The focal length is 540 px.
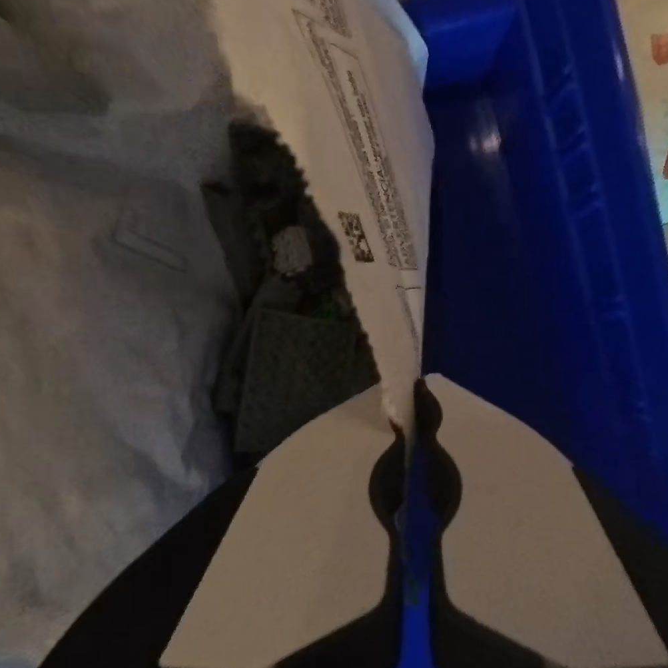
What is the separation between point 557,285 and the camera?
0.270 meters

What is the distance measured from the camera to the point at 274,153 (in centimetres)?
21.7

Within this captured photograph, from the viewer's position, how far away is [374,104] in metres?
0.145

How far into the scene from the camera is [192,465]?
0.215 metres

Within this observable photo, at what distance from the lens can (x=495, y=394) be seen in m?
0.291

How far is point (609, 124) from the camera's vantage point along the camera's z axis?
0.687ft

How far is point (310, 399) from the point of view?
223 millimetres

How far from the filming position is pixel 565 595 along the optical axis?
0.063 metres
